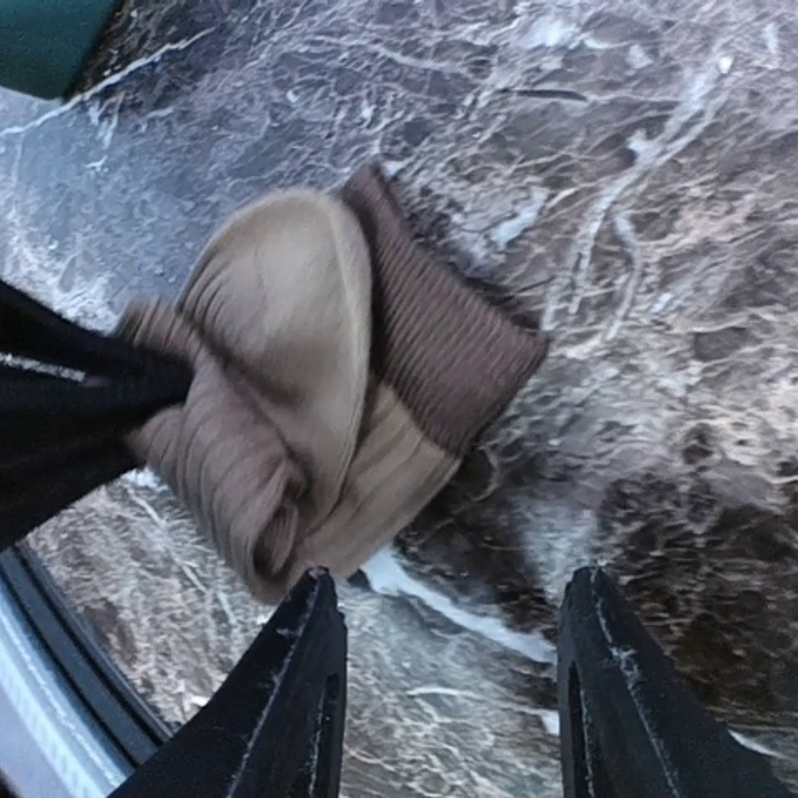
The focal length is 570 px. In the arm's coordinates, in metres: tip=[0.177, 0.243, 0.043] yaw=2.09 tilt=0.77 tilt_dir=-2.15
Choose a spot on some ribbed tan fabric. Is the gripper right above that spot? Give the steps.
Ribbed tan fabric: pixel (303, 458)
Where the gripper would land: (527, 556)
Gap right in the image ≈ -0.047 m
Gap up in the image ≈ 0.020 m
Image right, in the arm's axes = (cos(yaw), sin(yaw)) = (cos(2.09), sin(2.09)) = (-0.496, 0.868)
Image up, in the arm's axes = (-sin(yaw), cos(yaw)) = (-0.868, -0.496)
Move = gap right * image right + gap up * image up = -0.047 * (-0.496, 0.868) + 0.020 * (-0.868, -0.496) = (0.006, -0.051) m
Goal = tip + move = (0.177, 0.243) + (0.006, -0.051) = (0.183, 0.192) m
Length of the move = sqrt(0.006^2 + (-0.051)^2) = 0.051 m
Lined up (within 0.02 m)? 0.051 >= 0.02, so no
